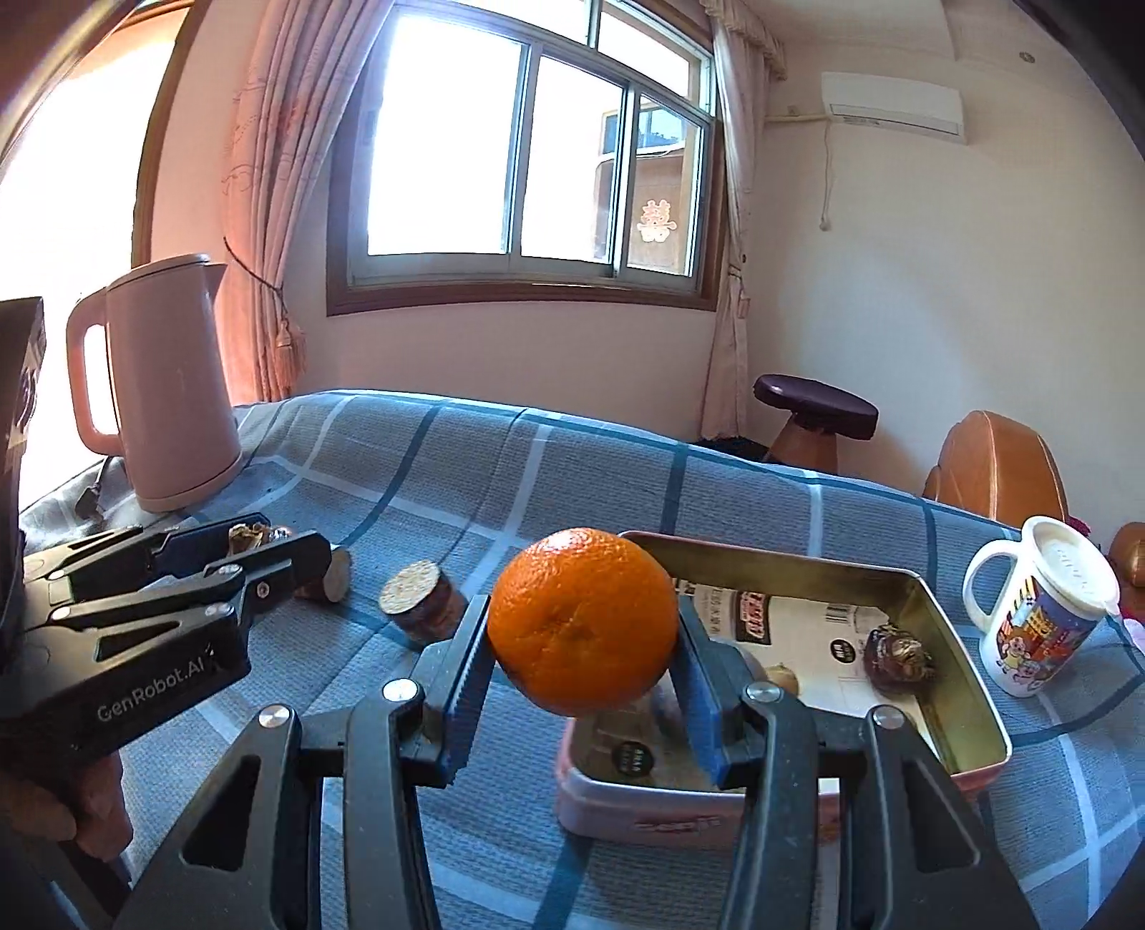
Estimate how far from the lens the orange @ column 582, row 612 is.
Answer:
9.1 centimetres
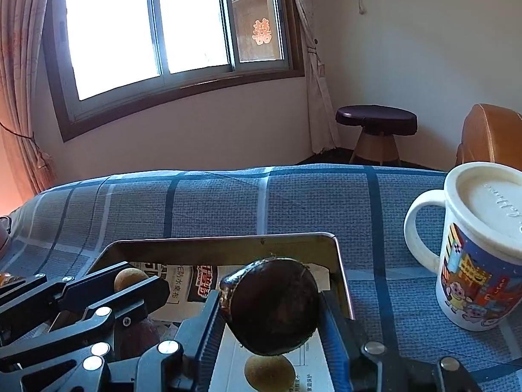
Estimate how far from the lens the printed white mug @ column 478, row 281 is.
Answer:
11.8 centimetres
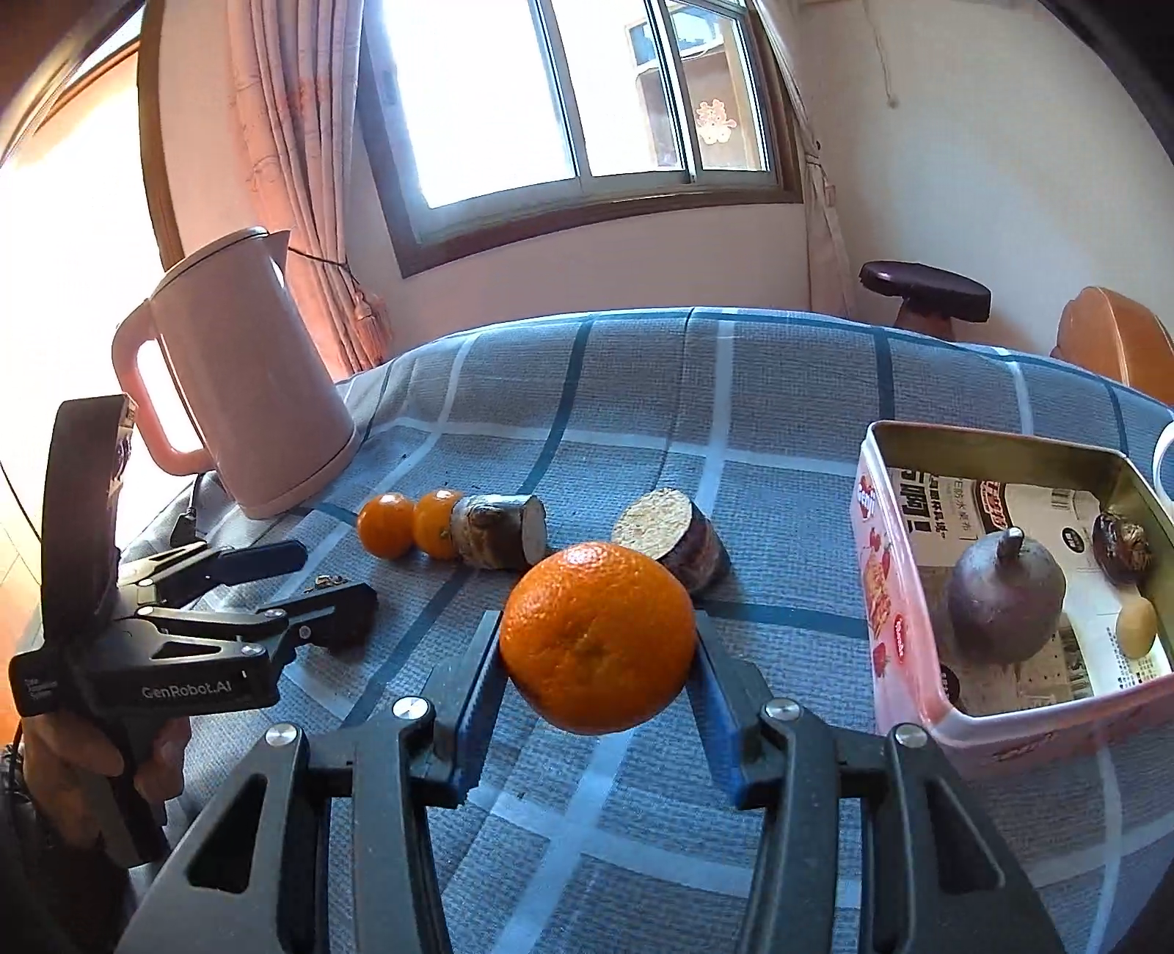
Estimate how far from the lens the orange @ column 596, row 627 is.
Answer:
9.1 centimetres
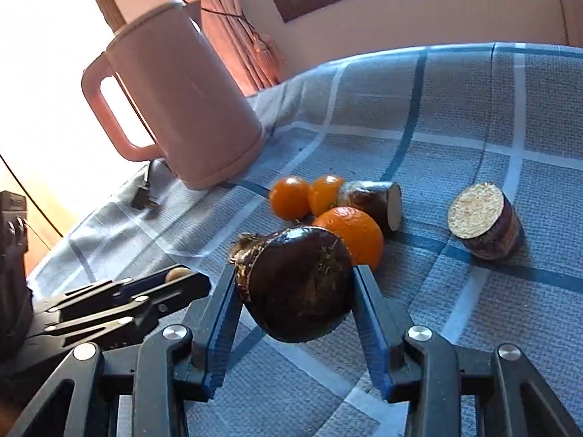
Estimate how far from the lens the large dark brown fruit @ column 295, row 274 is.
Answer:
10.0 centimetres
